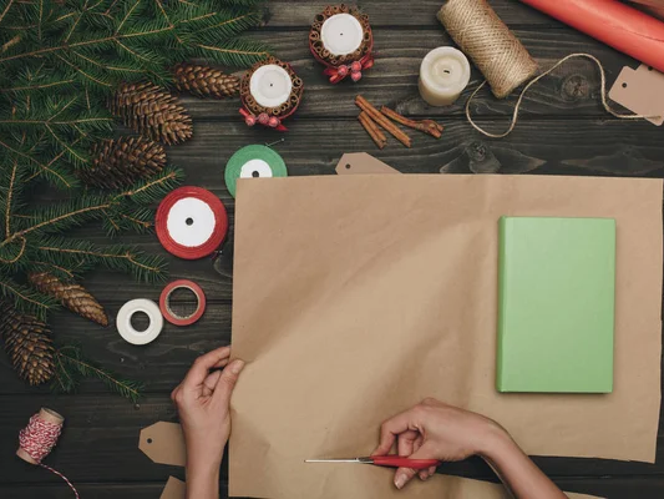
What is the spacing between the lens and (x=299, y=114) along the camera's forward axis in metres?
0.99

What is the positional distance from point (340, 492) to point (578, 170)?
700mm

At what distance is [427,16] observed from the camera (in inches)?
39.2

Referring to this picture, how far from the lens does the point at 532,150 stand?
3.24ft

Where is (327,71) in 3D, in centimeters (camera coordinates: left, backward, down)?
(1, -97, -32)

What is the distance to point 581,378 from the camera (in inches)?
35.8

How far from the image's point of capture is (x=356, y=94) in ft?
3.26

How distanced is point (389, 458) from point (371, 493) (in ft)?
0.24

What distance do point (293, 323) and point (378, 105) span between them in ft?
1.38

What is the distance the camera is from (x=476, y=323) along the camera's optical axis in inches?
36.8

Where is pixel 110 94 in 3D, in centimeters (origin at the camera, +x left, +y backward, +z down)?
(38, -94, -27)

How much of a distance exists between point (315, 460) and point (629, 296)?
1.99 ft

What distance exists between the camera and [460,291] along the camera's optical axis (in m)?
0.94

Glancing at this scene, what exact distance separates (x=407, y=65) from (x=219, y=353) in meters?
0.61

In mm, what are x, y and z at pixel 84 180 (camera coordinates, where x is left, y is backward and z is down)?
(428, -949, -120)

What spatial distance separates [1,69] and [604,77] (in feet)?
3.30

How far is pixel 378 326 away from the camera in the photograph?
0.94 metres

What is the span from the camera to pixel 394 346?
94 centimetres
